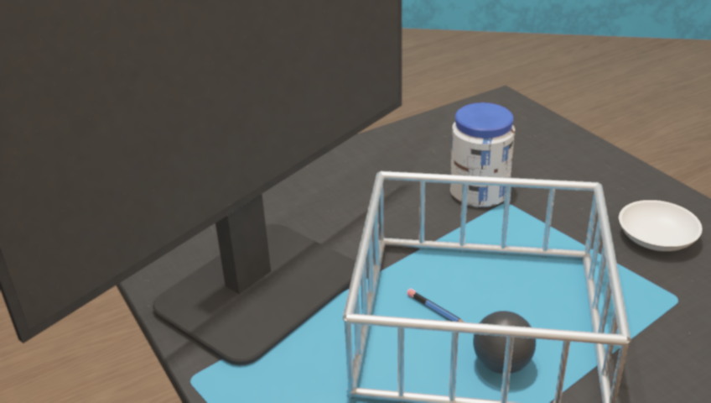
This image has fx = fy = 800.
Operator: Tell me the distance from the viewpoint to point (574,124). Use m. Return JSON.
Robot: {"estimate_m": 1.313}
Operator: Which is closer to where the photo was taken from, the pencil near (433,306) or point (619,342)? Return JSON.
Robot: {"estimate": "point (619,342)"}
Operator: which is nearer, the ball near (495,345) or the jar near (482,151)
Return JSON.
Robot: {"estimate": "ball"}
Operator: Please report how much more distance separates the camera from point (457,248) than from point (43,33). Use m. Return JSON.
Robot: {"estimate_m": 0.394}
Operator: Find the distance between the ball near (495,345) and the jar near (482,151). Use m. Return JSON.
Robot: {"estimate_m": 0.323}
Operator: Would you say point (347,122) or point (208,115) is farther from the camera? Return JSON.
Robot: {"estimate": "point (347,122)"}
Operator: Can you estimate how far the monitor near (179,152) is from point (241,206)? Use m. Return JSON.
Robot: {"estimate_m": 0.138}
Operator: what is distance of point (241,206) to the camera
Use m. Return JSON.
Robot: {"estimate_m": 0.920}
